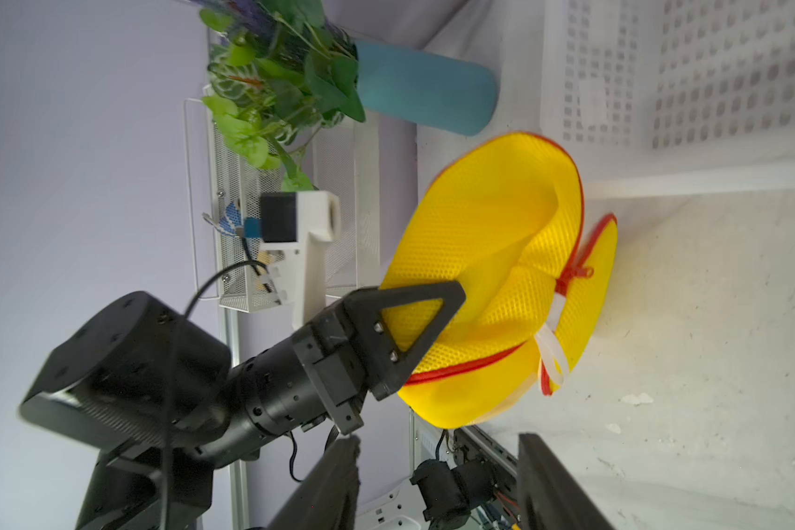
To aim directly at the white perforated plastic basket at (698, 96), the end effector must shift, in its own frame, up.
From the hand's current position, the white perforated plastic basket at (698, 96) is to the right.
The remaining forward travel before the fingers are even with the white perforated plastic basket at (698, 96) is 9.8in.
